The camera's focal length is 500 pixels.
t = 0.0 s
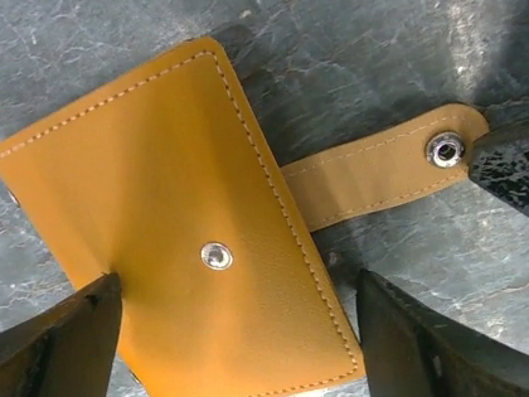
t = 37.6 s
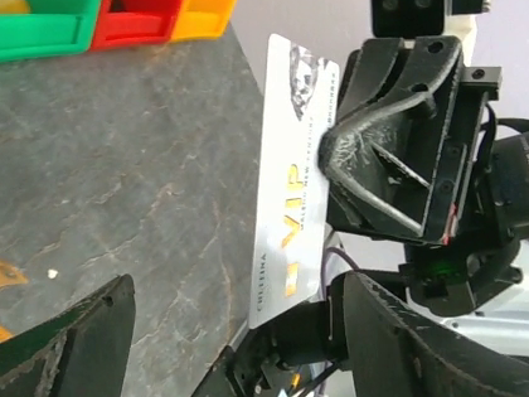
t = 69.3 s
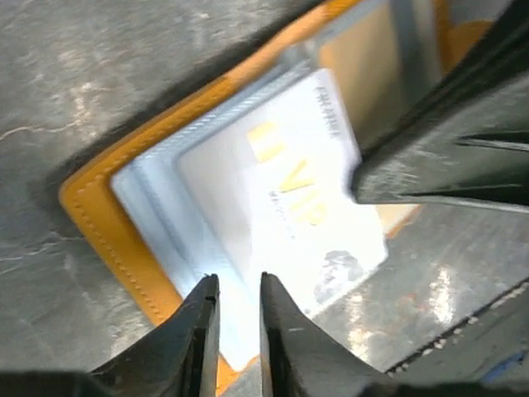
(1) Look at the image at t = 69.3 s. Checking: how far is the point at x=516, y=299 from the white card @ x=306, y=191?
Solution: 0.234 metres
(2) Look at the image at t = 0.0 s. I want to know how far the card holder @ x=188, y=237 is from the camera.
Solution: 0.135 metres
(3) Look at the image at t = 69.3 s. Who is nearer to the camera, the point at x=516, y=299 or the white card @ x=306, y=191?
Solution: the white card @ x=306, y=191
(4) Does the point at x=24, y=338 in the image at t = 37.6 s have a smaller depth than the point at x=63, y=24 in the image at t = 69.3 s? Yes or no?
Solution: yes
